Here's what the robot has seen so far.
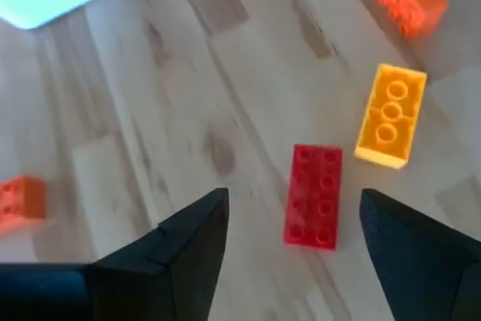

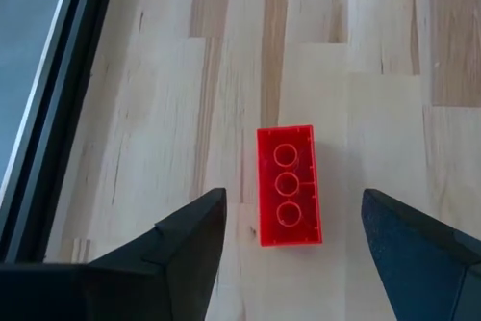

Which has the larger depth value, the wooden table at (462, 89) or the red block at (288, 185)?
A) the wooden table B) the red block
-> A
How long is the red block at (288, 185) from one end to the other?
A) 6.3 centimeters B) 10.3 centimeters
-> A
